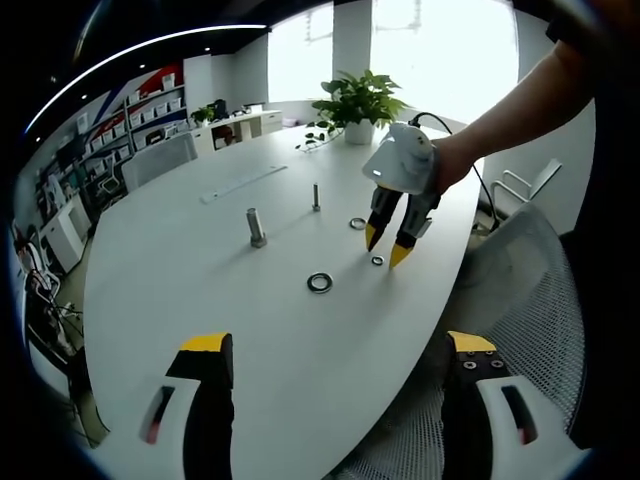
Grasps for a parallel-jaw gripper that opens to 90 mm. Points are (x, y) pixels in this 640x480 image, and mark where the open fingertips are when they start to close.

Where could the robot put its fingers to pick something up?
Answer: [[243, 234], [266, 219]]

